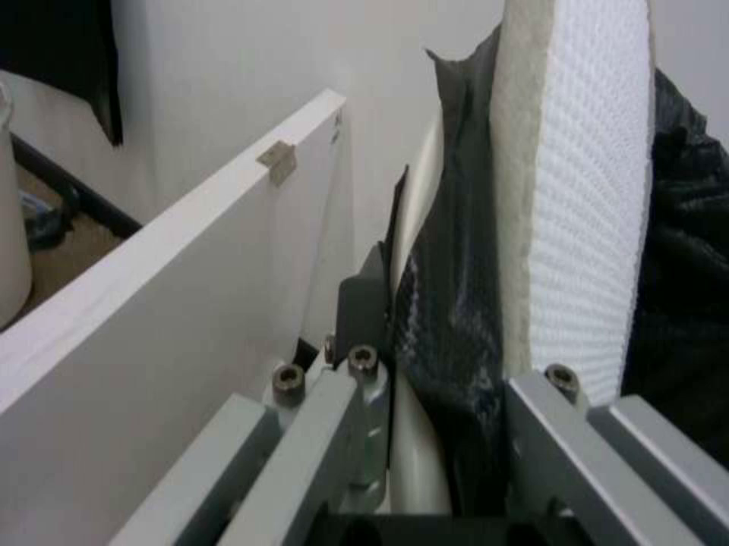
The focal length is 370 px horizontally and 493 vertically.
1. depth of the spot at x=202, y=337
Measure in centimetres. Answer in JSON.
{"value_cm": 30.7}
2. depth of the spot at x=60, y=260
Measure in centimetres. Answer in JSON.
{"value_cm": 71.5}
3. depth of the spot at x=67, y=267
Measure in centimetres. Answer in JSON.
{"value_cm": 71.1}
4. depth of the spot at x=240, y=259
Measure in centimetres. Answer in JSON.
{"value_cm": 32.6}
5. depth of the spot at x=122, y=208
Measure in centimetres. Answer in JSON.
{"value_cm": 75.6}
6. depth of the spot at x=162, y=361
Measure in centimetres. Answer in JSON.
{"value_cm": 26.0}
